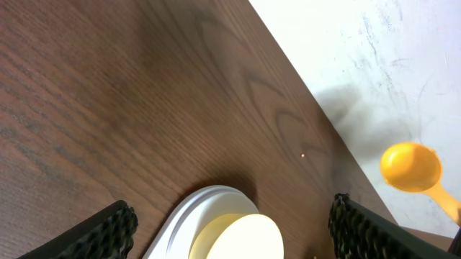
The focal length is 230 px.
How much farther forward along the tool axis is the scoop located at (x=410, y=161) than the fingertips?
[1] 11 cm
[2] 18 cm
2
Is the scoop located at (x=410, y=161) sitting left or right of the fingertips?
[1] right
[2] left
1
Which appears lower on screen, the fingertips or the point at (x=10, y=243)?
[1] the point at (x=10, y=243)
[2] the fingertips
1
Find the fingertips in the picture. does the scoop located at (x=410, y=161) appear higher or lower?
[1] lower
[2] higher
2
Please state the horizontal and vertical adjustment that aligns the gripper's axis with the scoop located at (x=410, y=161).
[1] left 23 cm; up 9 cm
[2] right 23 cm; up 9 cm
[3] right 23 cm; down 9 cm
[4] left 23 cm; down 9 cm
3
